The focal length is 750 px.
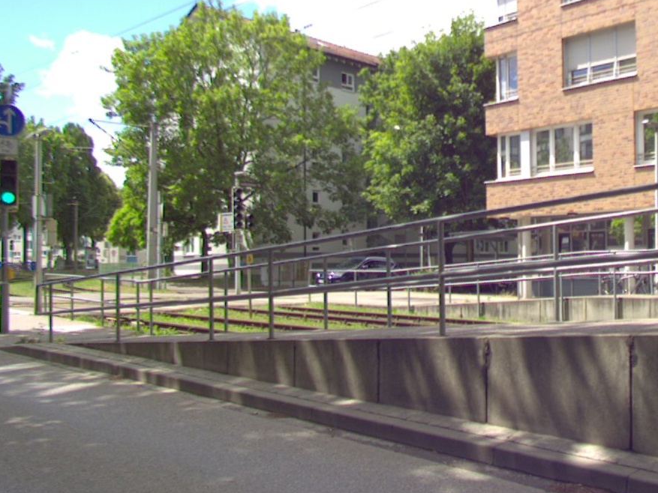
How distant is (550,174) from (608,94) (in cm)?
332

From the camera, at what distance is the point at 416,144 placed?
2894cm

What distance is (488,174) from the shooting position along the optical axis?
29163 millimetres

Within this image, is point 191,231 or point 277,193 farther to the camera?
point 191,231

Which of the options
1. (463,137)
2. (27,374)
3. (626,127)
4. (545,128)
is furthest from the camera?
(463,137)

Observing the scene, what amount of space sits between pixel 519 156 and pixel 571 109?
8.73 feet

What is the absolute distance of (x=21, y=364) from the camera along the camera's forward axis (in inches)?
437

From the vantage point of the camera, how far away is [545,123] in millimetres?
24233

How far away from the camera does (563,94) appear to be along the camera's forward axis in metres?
23.6

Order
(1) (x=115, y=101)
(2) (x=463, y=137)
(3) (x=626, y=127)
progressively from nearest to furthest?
1. (3) (x=626, y=127)
2. (2) (x=463, y=137)
3. (1) (x=115, y=101)

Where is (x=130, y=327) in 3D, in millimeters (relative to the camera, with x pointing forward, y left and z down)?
(17452, 4217, 1717)

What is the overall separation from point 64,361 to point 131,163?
95.0ft

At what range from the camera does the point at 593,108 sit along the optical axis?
22.7 metres

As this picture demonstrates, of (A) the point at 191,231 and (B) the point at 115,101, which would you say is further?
(A) the point at 191,231

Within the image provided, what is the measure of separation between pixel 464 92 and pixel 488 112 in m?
2.54

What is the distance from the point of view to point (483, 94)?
29345 mm

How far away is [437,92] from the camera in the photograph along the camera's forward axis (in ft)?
94.1

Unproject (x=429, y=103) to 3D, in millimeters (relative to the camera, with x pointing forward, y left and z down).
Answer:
(29395, -4029, -5505)

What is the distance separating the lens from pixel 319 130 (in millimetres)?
40988

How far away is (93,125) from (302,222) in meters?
13.1

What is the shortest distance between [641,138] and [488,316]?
8832 mm

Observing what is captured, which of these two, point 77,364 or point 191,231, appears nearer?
point 77,364

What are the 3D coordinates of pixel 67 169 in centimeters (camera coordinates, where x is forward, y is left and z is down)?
(7942, 2504, -739)
